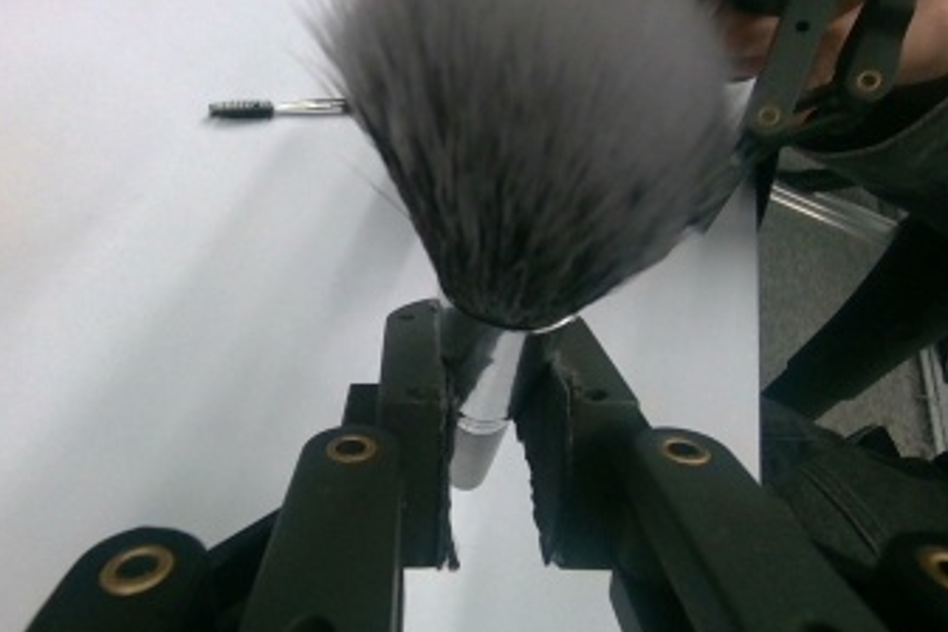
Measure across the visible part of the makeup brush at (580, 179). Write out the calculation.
Real size ≈ 3.5 cm
Edge pixels: (415, 229), (726, 136)
Size in the image = √((726 − 415)² + (229 − 136)²) = 325 px
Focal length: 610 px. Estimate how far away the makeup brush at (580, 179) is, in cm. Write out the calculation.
Distance = focal length × real size ÷ size in the image = 610 × 3.5 ÷ 325 = 6.6 cm
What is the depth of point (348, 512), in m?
0.062
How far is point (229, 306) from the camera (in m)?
0.217
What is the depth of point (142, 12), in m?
0.277
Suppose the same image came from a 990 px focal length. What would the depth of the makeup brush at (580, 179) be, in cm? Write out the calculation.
Distance = focal length × real size ÷ size in the image = 990 × 3.5 ÷ 325 = 10.7 cm
